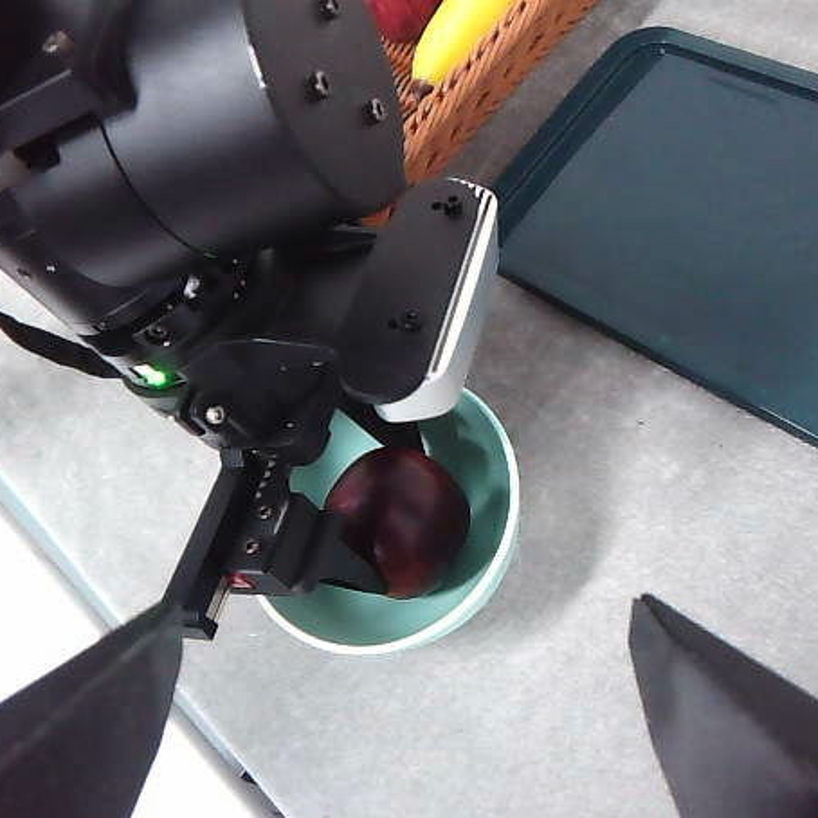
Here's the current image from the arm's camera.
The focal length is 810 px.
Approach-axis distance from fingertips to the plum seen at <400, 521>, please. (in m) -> 0.157
